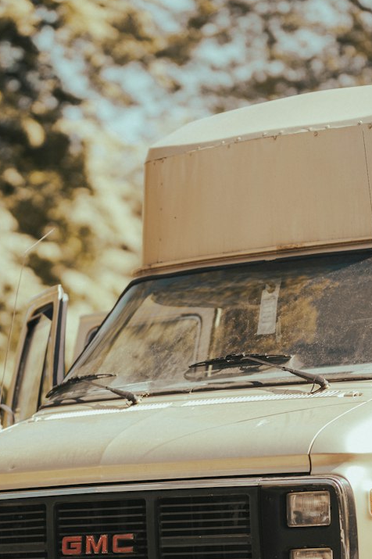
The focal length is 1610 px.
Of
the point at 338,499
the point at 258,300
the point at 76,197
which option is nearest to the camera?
the point at 338,499

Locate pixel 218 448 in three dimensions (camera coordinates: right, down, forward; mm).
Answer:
(127, 657, 6244)

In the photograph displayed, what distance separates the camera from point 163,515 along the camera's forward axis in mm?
6375

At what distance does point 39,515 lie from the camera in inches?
265

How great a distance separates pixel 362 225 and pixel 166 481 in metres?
1.71

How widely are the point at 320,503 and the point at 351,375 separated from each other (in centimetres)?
85

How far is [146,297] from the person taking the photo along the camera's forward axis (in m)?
8.09

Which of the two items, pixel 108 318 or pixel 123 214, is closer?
pixel 108 318

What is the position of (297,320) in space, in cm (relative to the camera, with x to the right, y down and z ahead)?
(50, 19, 721)

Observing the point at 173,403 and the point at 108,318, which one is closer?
the point at 173,403

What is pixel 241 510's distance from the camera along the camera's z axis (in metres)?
6.20

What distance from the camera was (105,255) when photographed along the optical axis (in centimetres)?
2359

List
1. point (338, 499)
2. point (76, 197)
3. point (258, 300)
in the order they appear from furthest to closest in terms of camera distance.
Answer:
point (76, 197) → point (258, 300) → point (338, 499)

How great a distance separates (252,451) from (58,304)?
7.76 ft

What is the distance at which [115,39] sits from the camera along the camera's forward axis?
23314 mm

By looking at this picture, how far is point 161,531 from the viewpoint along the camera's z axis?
20.9 ft

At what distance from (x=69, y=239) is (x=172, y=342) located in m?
15.5

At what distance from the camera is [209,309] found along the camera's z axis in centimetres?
761

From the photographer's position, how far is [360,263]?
728cm

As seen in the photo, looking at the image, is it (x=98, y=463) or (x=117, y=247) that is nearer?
(x=98, y=463)

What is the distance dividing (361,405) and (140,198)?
62.3 feet

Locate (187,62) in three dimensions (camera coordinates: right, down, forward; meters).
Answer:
(0.01, -3.08, 23.08)

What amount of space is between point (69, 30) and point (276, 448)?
1719 centimetres
